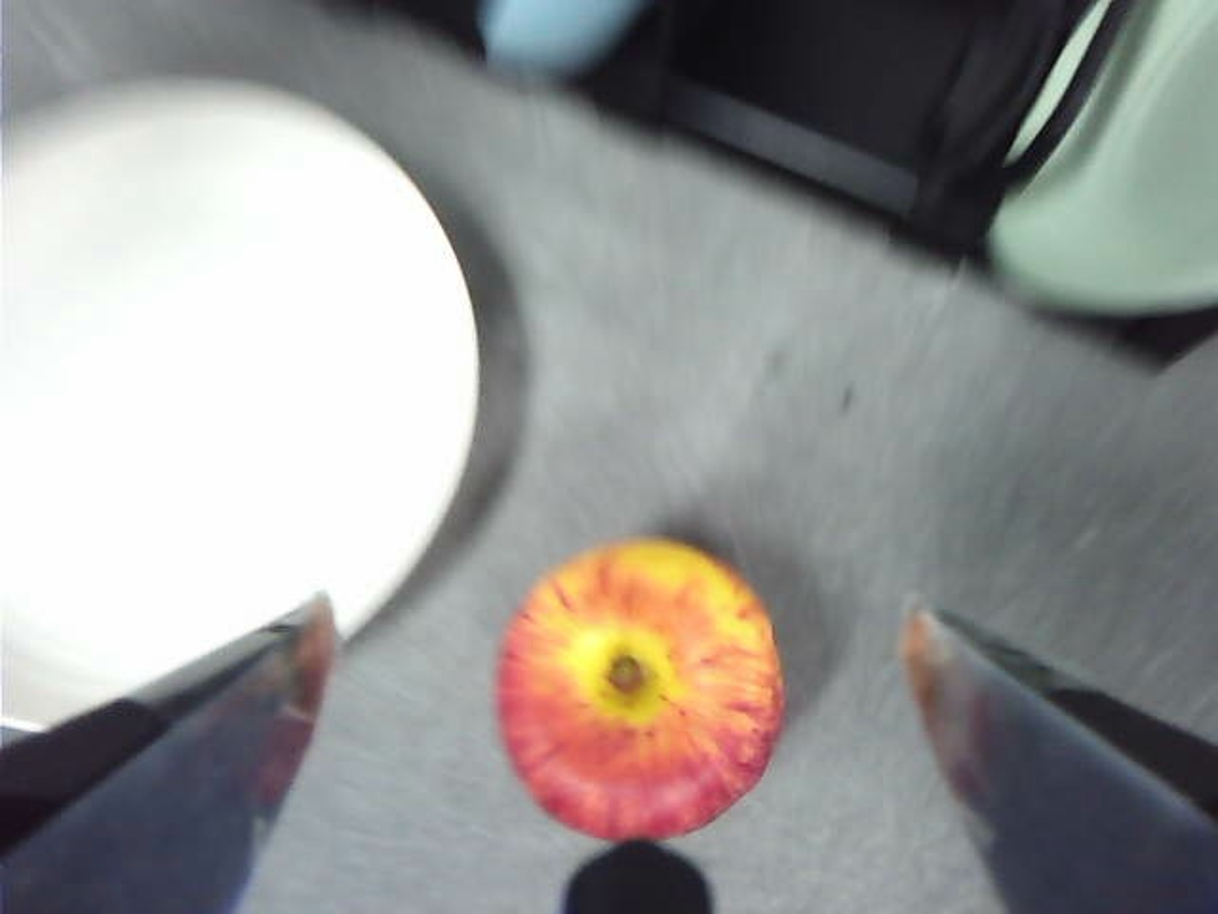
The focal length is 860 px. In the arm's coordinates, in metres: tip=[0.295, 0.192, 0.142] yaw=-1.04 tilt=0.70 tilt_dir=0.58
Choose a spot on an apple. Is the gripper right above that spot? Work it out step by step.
Apple: pixel (640, 686)
Going straight down, the gripper lands at: (631, 659)
Offset right in the picture ≈ 0.002 m
Offset up in the picture ≈ -0.006 m
Picture right, in the arm's axes = (cos(yaw), sin(yaw)) = (cos(-1.04), sin(-1.04)) = (0.506, -0.862)
Picture up, in the arm's axes = (-sin(yaw), cos(yaw)) = (0.862, 0.506)
Move = offset right * picture right + offset up * picture up = 0.002 * (0.506, -0.862) + (-0.006) * (0.862, 0.506) = (-0.004, -0.005) m
Target = tip + move = (0.295, 0.192) + (-0.004, -0.005) = (0.291, 0.187) m
Distance to move = sqrt((-0.004)^2 + (-0.005)^2) = 0.006 m
Lined up (within 0.02 m)? 0.006 < 0.02, so yes
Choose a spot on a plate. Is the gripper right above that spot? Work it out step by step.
Plate: pixel (212, 381)
Going straight down, the gripper lands at: (631, 659)
Offset right in the picture ≈ -0.137 m
Offset up in the picture ≈ 0.092 m
Picture right, in the arm's axes = (cos(yaw), sin(yaw)) = (cos(-1.04), sin(-1.04)) = (0.506, -0.862)
Picture up, in the arm's axes = (-sin(yaw), cos(yaw)) = (0.862, 0.506)
Move = offset right * picture right + offset up * picture up = -0.137 * (0.506, -0.862) + 0.092 * (0.862, 0.506) = (0.010, 0.165) m
Target = tip + move = (0.295, 0.192) + (0.010, 0.165) = (0.305, 0.357) m
Distance to move = sqrt(0.010^2 + 0.165^2) = 0.165 m
Lined up (within 0.02 m)? 0.165 >= 0.02, so no
